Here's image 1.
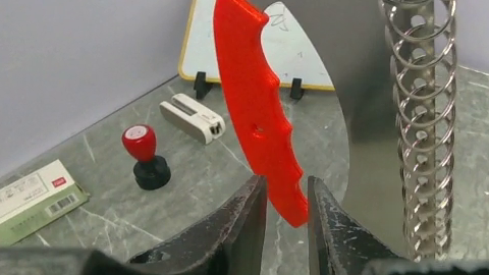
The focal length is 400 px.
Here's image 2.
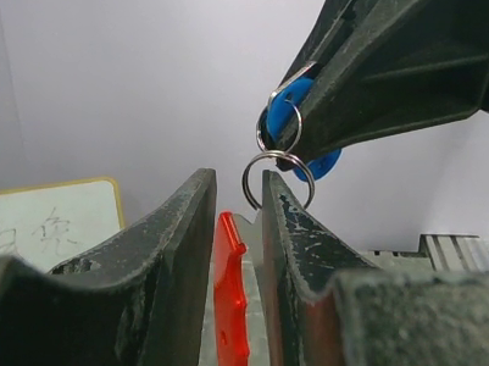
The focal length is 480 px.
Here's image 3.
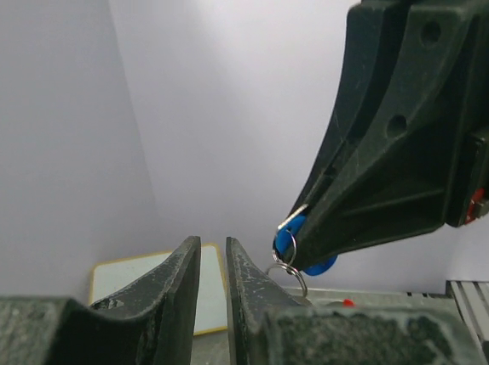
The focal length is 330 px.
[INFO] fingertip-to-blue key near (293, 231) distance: 3.3 centimeters
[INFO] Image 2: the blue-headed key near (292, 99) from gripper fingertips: 2.8 centimeters
